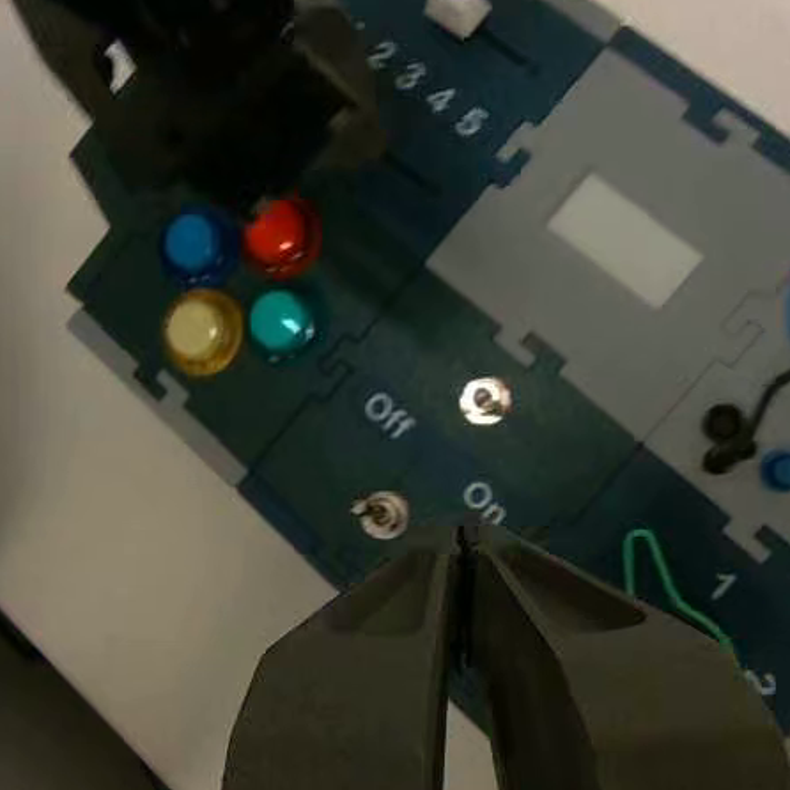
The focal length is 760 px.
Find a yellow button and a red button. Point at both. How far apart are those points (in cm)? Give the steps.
Yellow button: at (199, 332), depth ≈ 28.0 cm
Red button: at (282, 234), depth ≈ 27.4 cm
Gap across the image ≈ 4.7 cm
Depth gap = 28.0 − 27.4 = 0.6 cm
Distance = √(gap across the image² + depth gap²) = √(4.7² + 0.6²) = 4.7 cm
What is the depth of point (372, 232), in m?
0.276
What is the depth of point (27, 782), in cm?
51.0
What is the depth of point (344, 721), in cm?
7.1
